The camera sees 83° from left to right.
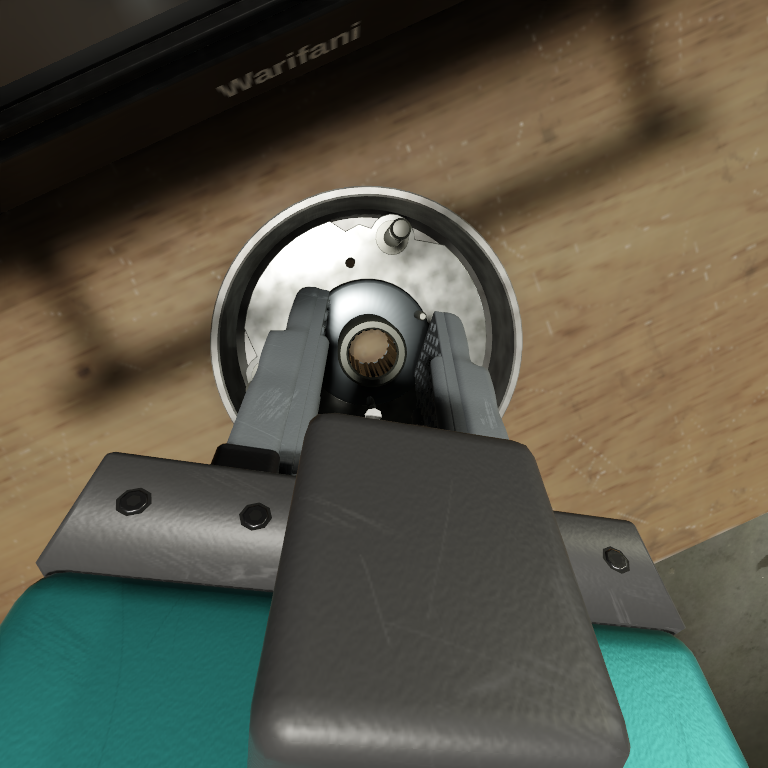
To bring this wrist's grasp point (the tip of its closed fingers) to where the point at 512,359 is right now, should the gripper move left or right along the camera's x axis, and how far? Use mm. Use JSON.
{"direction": "right", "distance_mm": 52}

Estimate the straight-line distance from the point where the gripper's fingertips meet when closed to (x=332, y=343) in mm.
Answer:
25

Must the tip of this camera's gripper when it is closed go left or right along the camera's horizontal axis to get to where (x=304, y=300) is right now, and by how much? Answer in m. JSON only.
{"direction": "left", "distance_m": 0.022}

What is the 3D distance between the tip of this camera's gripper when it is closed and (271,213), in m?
0.066

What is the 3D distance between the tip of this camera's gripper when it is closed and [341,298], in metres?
0.025

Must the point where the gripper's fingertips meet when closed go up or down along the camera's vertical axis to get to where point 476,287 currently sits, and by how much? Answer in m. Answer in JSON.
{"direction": "up", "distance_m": 0.022}

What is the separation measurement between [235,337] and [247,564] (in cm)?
12.7

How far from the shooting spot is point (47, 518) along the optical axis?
0.622 ft

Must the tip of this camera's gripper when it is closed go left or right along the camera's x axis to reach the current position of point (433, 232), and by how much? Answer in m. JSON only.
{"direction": "right", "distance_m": 0.023}

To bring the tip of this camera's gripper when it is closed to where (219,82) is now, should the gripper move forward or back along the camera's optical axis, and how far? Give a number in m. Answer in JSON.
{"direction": "back", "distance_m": 0.032}

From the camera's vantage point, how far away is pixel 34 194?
0.140 m

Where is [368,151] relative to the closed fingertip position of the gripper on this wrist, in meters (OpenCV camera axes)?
(-0.003, -0.073, 0.013)

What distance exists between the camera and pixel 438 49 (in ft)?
0.540

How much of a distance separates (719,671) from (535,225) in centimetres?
188.4

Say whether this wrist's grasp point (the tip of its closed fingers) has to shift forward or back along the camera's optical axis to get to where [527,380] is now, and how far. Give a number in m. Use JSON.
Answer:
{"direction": "forward", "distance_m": 0.039}

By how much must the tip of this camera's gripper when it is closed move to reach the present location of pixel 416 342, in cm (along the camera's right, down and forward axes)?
(1.7, 0.1, 2.1)

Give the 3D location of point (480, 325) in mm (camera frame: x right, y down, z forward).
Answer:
(40, -24, 181)

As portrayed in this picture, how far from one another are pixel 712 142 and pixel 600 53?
6.1cm

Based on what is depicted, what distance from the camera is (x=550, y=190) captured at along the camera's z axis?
18.0cm

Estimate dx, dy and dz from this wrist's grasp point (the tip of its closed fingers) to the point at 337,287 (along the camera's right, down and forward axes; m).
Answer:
(-0.015, -0.020, 0.014)
